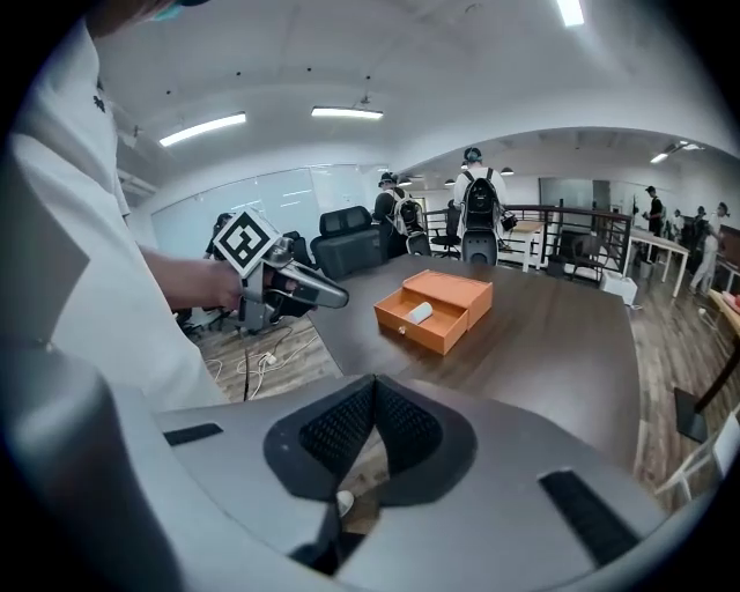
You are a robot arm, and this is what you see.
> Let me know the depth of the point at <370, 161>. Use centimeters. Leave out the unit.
372.7
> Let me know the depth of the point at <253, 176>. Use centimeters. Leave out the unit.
267.1
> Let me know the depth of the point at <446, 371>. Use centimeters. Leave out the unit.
32.8
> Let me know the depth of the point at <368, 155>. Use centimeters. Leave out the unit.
365.0
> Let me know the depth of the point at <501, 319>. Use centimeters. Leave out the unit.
42.0
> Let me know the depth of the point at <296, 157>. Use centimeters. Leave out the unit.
295.5
